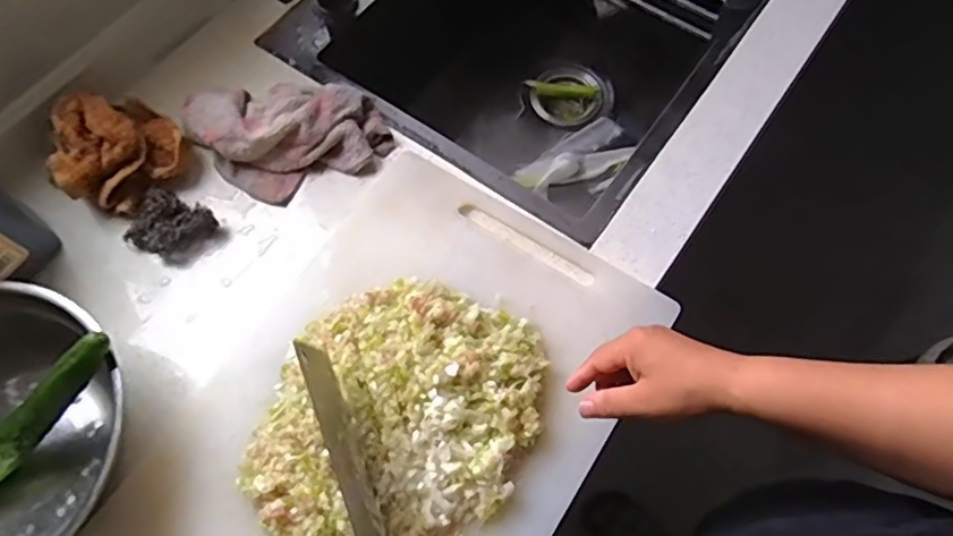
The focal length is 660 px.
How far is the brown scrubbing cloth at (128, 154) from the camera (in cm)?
66.5
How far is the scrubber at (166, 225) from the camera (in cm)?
66.0
